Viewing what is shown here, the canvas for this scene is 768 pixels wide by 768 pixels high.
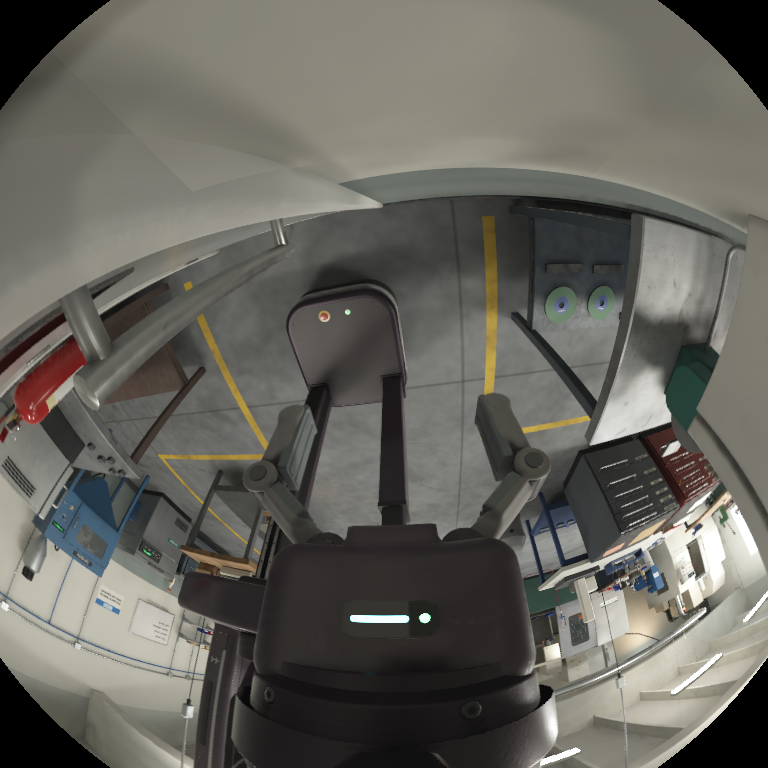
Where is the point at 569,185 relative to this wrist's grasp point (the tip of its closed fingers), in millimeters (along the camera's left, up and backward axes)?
(-196, 226, -88)

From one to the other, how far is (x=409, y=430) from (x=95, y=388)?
1820 millimetres

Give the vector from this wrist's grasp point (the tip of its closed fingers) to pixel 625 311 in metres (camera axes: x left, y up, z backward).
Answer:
(-0.558, 0.181, -0.358)

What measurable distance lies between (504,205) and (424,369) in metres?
0.964

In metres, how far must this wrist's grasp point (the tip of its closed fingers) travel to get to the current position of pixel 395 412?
0.958

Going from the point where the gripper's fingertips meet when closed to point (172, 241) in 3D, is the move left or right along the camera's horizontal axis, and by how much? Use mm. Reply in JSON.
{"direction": "left", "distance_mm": 51}

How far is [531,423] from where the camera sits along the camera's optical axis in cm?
181.0

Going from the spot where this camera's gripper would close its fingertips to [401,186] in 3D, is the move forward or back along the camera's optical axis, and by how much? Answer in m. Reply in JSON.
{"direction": "forward", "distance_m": 0.120}

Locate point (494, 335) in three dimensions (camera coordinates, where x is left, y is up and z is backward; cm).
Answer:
(-59.4, 26.1, -143.5)

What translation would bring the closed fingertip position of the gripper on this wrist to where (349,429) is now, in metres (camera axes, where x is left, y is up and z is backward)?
(0.233, -0.289, -1.737)

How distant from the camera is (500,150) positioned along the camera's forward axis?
0.254 ft

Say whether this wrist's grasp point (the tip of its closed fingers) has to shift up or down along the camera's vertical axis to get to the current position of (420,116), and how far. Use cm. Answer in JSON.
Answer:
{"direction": "up", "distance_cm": 7.0}

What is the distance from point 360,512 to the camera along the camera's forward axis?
2.516 m

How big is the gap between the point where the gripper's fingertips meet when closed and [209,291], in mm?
167

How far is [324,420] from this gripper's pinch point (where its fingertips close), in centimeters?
114.3

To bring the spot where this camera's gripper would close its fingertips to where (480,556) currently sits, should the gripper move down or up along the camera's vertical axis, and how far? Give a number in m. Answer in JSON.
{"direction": "down", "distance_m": 0.023}

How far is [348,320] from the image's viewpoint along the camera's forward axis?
112.3 centimetres

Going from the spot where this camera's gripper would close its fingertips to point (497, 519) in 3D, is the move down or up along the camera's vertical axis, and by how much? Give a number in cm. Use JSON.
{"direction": "down", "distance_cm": 2.6}

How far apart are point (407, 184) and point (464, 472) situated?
7.176 ft

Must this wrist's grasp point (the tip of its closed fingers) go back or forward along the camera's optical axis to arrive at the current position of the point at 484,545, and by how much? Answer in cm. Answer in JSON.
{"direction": "back", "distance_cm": 6.8}
